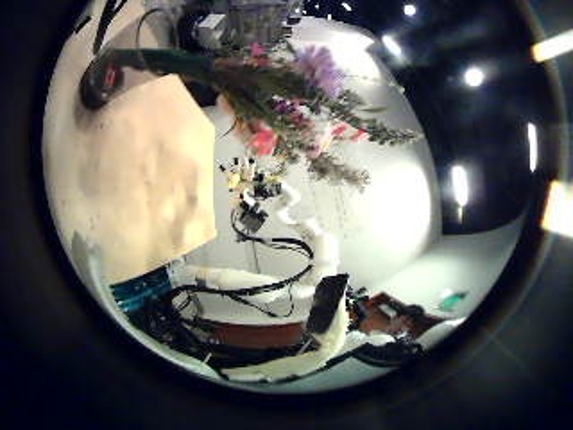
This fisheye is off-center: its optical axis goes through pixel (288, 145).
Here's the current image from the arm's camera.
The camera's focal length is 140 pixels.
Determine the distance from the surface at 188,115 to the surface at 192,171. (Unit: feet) 0.9
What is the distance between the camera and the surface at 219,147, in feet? 4.5
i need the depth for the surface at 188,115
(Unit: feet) 1.9
